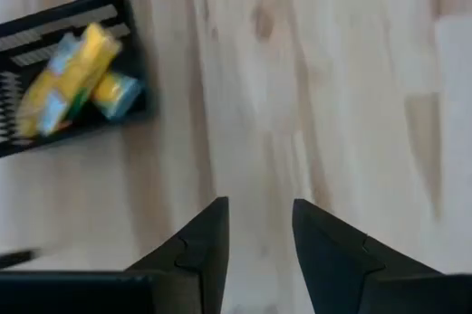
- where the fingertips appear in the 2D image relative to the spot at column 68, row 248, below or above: above
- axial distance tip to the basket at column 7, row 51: 7 inches
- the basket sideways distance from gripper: 9 inches left
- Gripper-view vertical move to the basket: up
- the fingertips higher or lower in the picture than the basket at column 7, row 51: lower
